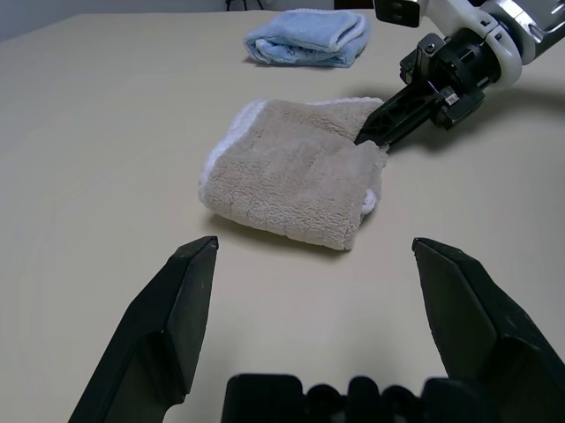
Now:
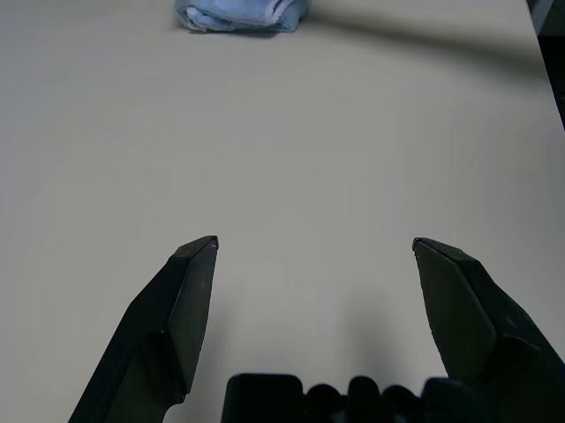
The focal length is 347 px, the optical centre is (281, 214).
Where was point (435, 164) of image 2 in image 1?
[506, 196]
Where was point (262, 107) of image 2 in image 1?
hidden
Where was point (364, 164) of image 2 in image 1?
[430, 192]
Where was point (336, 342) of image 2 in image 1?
[406, 369]
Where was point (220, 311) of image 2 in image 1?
[287, 327]
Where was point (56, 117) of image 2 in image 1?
[135, 135]
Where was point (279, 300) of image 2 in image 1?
[346, 321]
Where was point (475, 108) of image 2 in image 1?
[549, 141]
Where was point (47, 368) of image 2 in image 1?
hidden
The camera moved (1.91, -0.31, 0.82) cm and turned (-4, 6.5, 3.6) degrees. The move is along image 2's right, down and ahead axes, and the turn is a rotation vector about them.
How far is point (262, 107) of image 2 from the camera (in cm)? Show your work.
Same point in image 1: hidden, so can't triangulate
Depth by eye ≈ 33.9 cm
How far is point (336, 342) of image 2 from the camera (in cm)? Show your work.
Same point in image 1: (406, 369)
Lens distortion: small
Corrected for the turn = (406, 369) rotated by (4, -6.5, -3.6) degrees = (368, 330)
Shift in x = 368 - 336 = 32 px
Pixels from centre = 368 - 281 = 87 px
Depth = (focal length × move right - pixels from centre × move ahead) / shift = (347 × 1.91 - 87 × 0.82) / 32 = (662.77 - 71.34) / 32 = 591.43 / 32 = 18.5 cm
